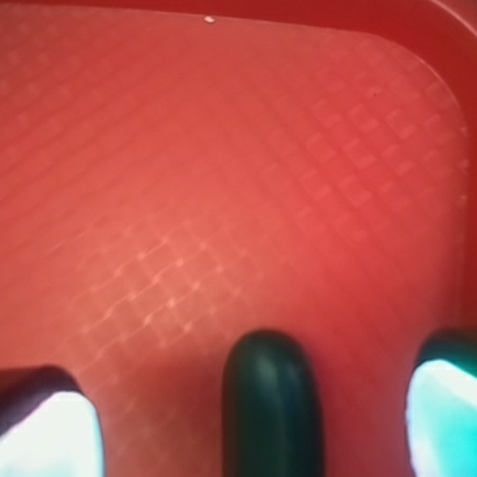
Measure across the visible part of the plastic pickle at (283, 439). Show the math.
Real size: about 2.3 cm
Endpoints: (224, 439), (322, 439)
Size in pixels = 322 - 224 = 98 px
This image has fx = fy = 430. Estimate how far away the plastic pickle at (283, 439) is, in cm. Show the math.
Depth = focal length * real size / size in pixels = 430 * 2.3 / 98 = 10.1 cm
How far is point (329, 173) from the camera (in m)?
0.13
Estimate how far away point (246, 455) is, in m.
0.10
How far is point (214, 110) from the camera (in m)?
0.14
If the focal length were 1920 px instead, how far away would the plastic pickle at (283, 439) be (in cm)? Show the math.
Depth = focal length * real size / size in pixels = 1920 * 2.3 / 98 = 45.1 cm
